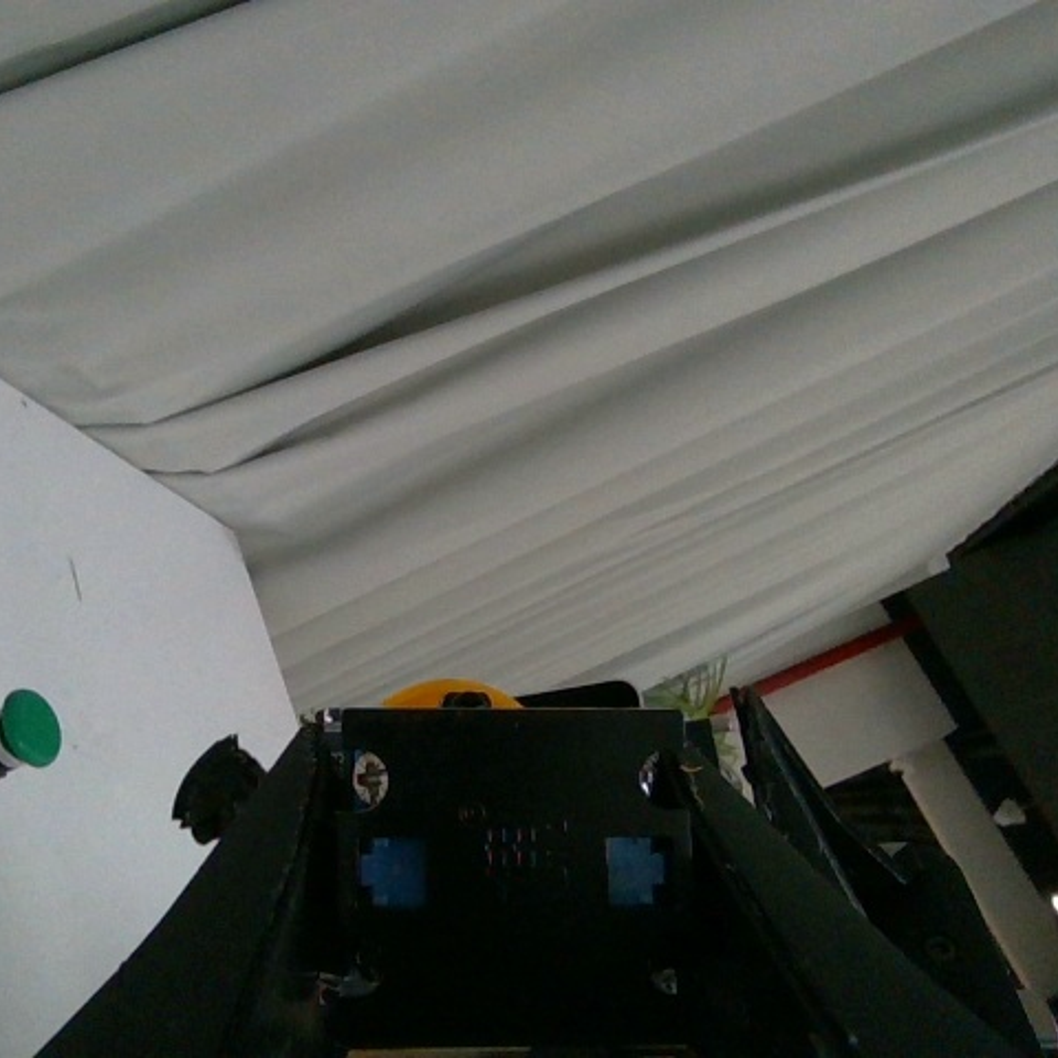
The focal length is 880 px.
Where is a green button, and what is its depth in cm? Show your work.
Pixel: (31, 732)
Endpoints: (29, 691), (29, 763)
Size in pixels = 763 − 691 = 72 px
Actual size ≈ 3.4 cm
Distance = focal length × actual size / size in pixels = 880 × 3.4 / 72 = 41.6 cm
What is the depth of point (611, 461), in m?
1.039
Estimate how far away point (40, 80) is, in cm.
44.9
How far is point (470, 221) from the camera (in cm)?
64.2
